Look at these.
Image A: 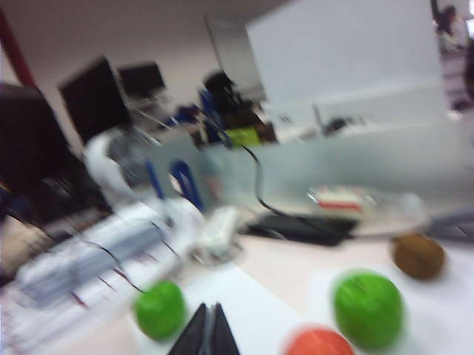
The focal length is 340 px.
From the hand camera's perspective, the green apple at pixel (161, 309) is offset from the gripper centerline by 34 cm down.
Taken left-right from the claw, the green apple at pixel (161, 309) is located 11 cm left.
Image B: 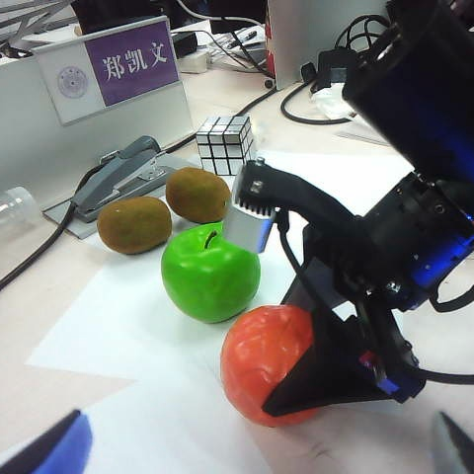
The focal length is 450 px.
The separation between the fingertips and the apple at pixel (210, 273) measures 25 cm.
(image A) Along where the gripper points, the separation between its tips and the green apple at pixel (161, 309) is 25 cm.
